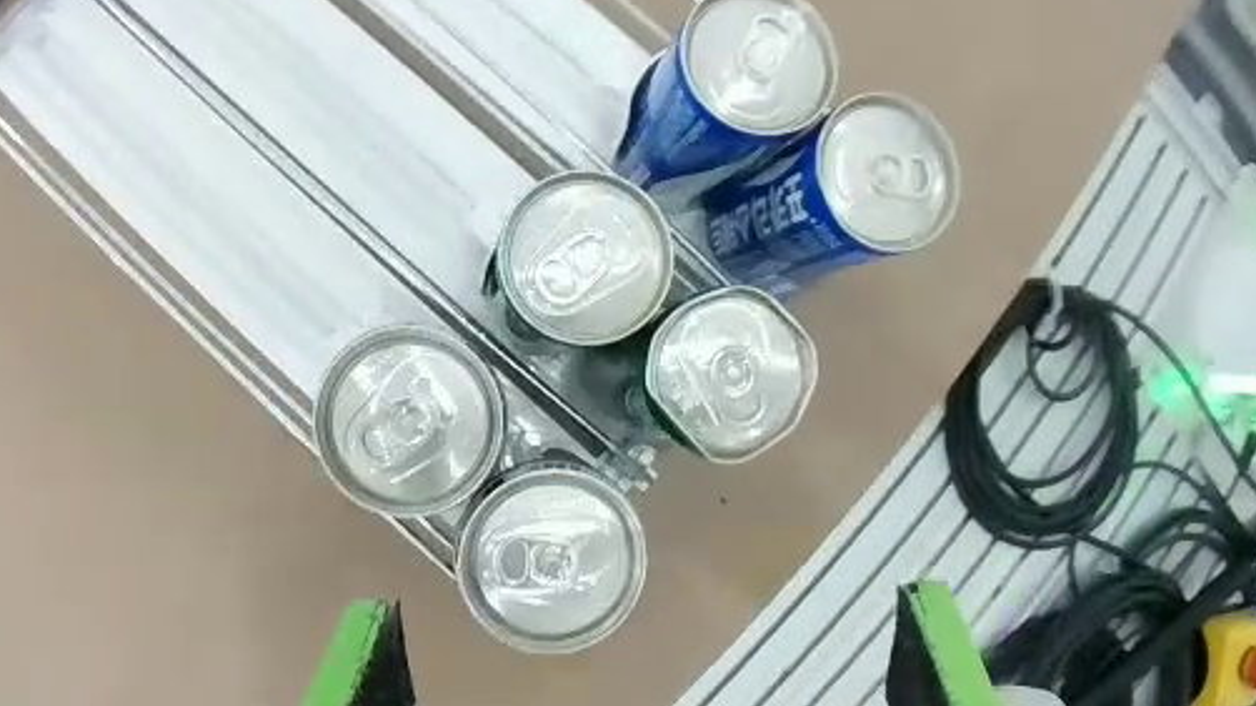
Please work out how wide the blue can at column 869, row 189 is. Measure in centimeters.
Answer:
4 cm
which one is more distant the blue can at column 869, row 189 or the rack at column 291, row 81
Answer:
the rack
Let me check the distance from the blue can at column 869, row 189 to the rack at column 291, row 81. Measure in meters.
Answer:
0.25 m
